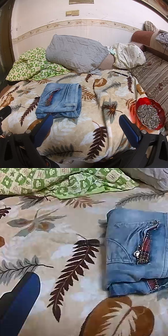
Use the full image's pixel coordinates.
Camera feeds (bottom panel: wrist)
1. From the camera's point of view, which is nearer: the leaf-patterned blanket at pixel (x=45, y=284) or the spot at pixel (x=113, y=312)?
the spot at pixel (x=113, y=312)
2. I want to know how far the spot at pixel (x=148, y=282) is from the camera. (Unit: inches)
Around 11.5 inches.
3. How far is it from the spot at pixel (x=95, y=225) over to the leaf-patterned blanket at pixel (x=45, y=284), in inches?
About 8.8 inches.
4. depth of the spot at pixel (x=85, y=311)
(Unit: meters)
Approximately 0.308 meters.
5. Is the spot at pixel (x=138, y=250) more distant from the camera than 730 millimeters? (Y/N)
N
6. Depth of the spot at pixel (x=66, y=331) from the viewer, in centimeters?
Close to 28.6 centimeters.
